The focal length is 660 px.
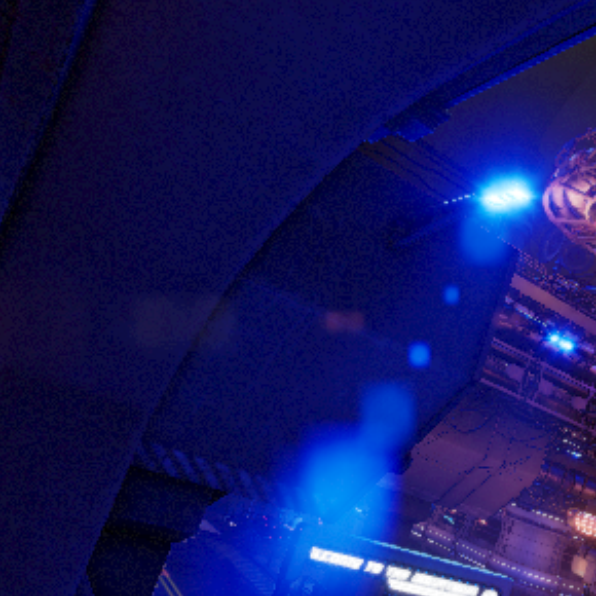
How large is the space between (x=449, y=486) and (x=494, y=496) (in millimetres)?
3294

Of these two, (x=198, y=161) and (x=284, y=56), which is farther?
(x=198, y=161)

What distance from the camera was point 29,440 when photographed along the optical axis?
946cm

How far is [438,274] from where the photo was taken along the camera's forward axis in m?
11.5

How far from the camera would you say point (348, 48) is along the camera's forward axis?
5659 mm

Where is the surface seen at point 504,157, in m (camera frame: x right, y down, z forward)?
(24.76, -16.79, 75.43)

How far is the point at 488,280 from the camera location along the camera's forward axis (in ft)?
39.1

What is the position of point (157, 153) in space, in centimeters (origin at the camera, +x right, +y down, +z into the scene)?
(-143, -156, 769)

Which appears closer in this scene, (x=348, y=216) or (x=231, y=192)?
(x=231, y=192)

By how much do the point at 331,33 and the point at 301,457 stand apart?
9.04 metres

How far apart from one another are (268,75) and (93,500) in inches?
250

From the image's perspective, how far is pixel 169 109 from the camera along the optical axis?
23.5ft

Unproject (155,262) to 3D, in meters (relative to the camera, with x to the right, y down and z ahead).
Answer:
(-1.71, -0.44, 8.99)

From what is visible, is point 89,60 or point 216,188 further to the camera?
point 216,188

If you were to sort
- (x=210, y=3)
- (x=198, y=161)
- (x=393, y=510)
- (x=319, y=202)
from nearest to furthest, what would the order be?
(x=210, y=3) → (x=198, y=161) → (x=319, y=202) → (x=393, y=510)

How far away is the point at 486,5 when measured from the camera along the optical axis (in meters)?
4.55

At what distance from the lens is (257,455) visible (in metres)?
12.8

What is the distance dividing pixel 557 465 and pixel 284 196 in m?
39.1

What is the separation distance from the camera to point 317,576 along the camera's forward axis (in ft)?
150

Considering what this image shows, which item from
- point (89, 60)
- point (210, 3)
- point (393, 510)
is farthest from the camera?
point (393, 510)

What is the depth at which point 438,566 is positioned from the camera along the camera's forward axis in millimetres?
12958

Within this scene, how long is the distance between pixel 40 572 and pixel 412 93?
7.78 m

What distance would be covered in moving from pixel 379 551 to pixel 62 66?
1004 centimetres
